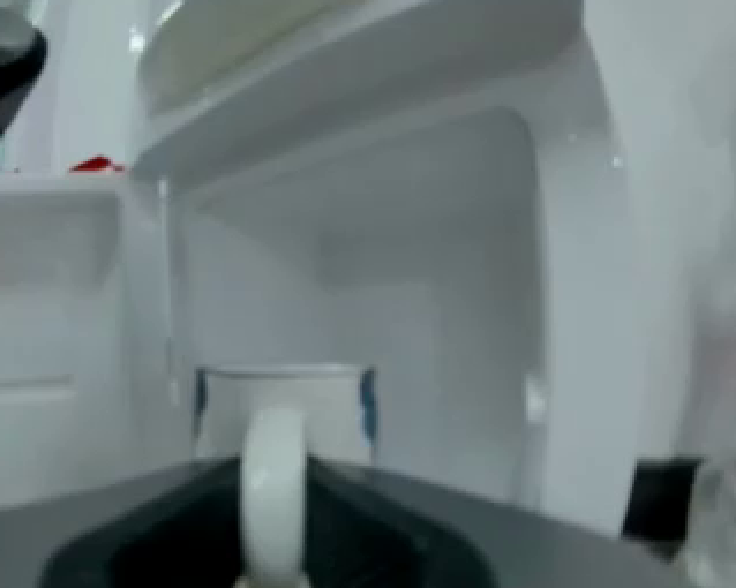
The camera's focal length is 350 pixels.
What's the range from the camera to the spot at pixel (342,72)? The spot at pixel (342,72) sits about 153 mm away.
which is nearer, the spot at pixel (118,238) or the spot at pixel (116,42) the spot at pixel (118,238)
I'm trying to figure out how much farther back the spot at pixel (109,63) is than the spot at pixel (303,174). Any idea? 320 mm, approximately.
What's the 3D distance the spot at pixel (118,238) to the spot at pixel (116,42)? 698 mm
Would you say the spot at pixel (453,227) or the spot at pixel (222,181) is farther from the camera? the spot at pixel (453,227)
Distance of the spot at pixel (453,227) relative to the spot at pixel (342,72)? I'd say 193 mm.
